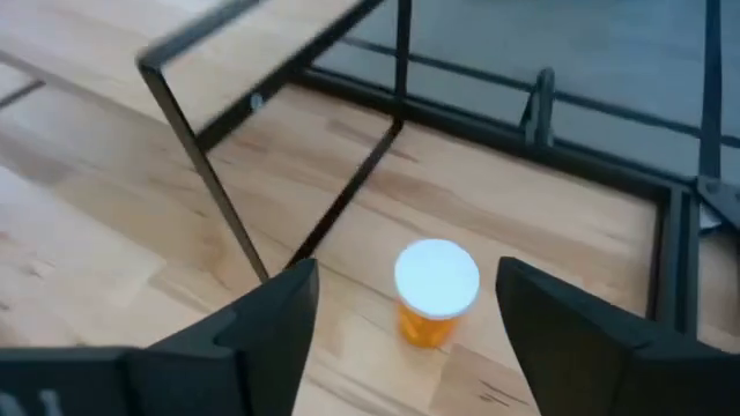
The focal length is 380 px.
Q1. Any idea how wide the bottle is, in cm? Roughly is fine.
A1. about 4 centimetres

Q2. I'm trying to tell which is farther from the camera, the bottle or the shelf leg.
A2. the bottle

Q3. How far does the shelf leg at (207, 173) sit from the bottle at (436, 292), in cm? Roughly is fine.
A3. about 12 centimetres

